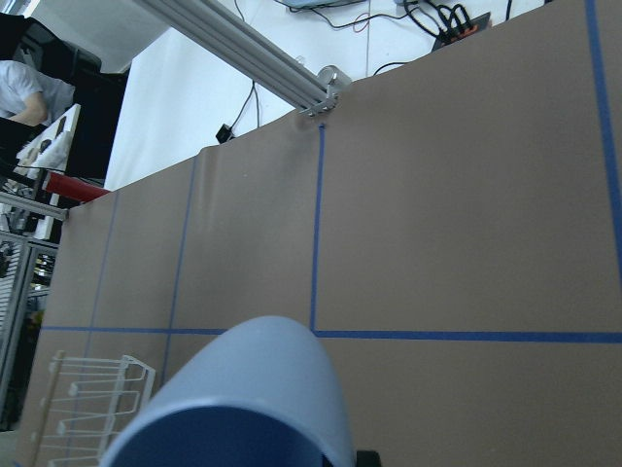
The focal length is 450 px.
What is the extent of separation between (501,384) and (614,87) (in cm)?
31.5

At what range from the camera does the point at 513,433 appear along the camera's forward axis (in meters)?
0.432

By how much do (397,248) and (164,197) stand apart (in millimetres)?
602

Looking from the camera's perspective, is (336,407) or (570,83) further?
(570,83)

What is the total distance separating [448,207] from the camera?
53.9 centimetres

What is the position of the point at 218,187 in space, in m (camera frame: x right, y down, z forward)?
(-0.181, -0.087, 0.875)

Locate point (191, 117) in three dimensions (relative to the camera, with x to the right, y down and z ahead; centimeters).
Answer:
(-34.7, -33.4, 130.6)

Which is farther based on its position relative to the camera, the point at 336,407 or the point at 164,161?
the point at 164,161

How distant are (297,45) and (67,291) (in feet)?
2.886

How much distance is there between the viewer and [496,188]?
50.4 cm

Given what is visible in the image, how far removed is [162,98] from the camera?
1.480m

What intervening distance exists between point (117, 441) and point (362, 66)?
0.858 metres

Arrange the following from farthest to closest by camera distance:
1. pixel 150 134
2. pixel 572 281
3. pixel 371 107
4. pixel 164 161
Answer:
pixel 150 134, pixel 164 161, pixel 371 107, pixel 572 281

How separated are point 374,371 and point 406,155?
283 millimetres

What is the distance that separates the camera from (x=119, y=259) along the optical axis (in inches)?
41.63

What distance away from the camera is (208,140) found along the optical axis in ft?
3.957

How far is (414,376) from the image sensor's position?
518 millimetres

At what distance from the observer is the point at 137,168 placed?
1461mm

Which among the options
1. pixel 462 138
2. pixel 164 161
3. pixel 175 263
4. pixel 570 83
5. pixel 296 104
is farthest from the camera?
pixel 164 161

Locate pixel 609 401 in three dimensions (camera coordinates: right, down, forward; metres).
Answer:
(0.258, 0.146, 0.386)

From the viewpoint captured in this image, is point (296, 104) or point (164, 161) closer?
point (296, 104)

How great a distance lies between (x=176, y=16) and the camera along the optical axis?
0.571 m

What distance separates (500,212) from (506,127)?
0.325 ft
